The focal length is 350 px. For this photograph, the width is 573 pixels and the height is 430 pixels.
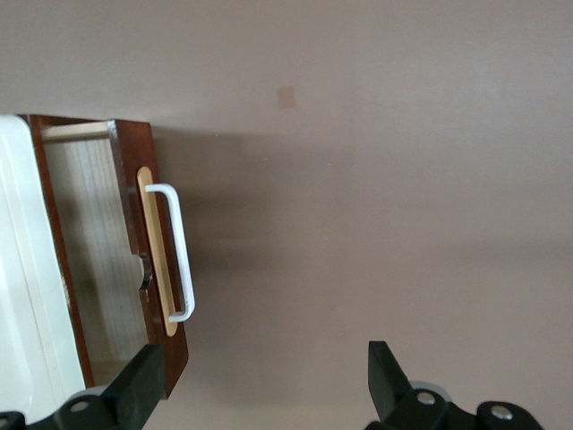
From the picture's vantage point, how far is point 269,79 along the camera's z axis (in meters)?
0.491

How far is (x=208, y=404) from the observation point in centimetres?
63.6

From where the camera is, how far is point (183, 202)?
54.5cm

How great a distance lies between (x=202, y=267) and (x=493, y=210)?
45.7cm

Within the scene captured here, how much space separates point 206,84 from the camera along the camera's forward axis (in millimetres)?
500

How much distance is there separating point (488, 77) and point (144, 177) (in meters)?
0.468

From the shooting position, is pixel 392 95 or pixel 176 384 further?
pixel 176 384

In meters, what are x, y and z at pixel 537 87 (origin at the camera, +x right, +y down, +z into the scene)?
(0.334, -0.178, 0.464)

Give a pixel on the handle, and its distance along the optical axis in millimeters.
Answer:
(179,252), 434 millimeters

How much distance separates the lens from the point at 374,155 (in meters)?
0.504

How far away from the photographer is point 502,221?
1.678ft

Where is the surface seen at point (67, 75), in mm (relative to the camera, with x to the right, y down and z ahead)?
(-329, -214, 513)

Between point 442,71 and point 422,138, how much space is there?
3.60 inches

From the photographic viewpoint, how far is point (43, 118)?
34.9cm

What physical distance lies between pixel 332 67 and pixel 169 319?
403 millimetres

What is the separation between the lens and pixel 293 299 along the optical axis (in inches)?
22.43

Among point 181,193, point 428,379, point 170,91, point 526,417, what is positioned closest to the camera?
point 526,417

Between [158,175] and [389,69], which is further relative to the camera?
[158,175]
